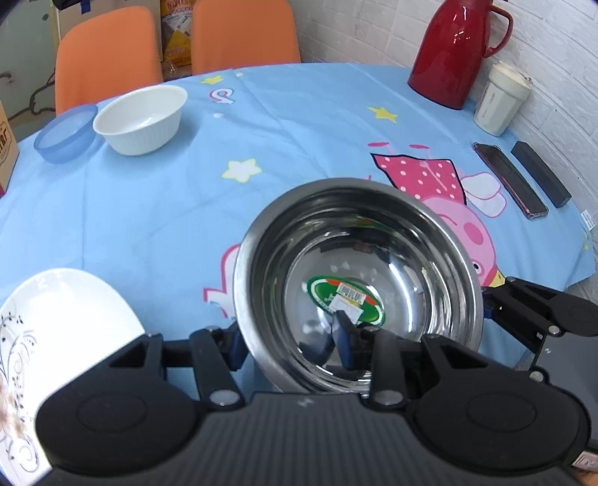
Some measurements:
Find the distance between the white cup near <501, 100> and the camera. About 370 millimetres.
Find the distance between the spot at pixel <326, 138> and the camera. About 309 millimetres.
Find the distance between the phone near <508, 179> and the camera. About 328 millimetres.
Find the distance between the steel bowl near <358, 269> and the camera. About 179 millimetres.
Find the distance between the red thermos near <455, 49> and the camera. About 370 millimetres.
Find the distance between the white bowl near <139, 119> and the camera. About 275 millimetres.
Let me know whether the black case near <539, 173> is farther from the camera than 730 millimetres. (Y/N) N.
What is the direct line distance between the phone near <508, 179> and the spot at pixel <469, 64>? About 261 millimetres.
